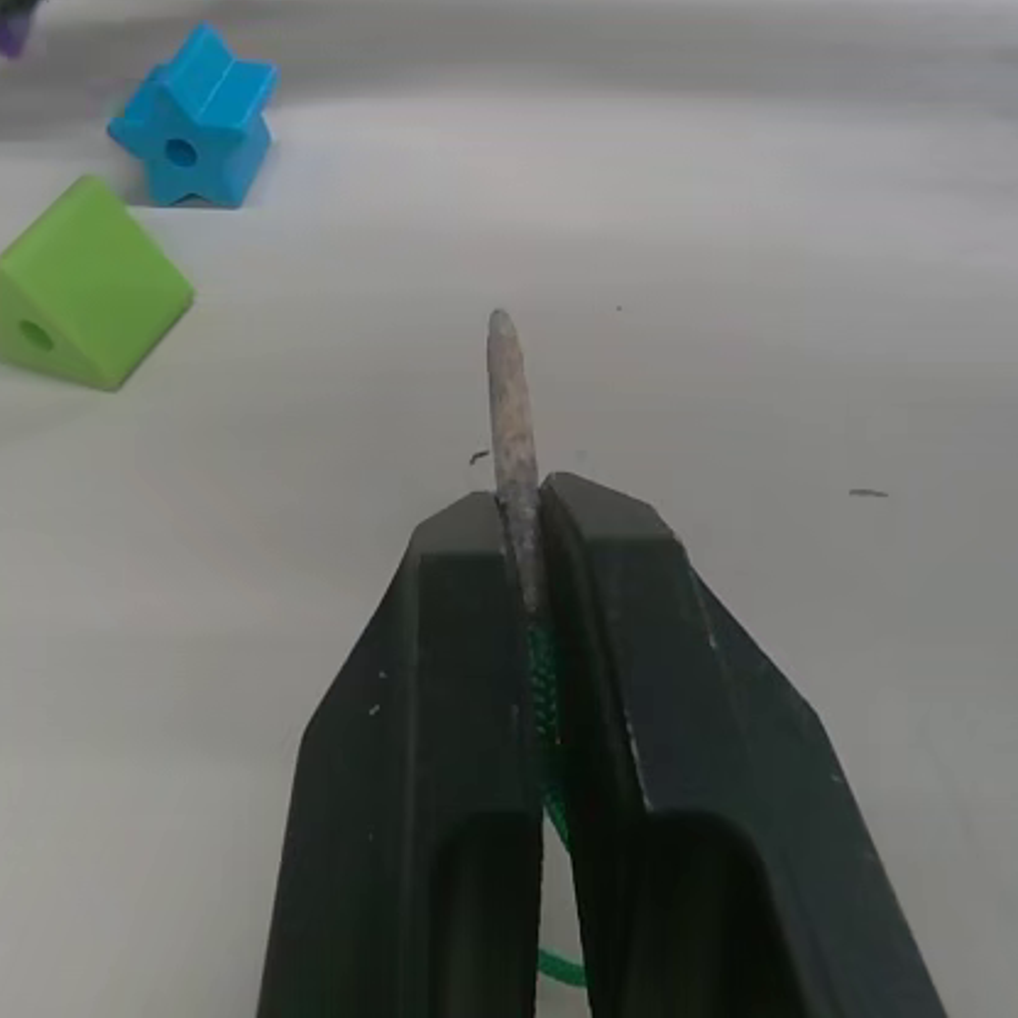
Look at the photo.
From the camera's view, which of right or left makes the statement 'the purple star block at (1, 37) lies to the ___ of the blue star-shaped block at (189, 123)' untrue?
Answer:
right
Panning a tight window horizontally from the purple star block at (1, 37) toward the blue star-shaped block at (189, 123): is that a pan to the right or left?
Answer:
right
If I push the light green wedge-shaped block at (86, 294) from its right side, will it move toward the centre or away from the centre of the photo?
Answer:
away from the centre
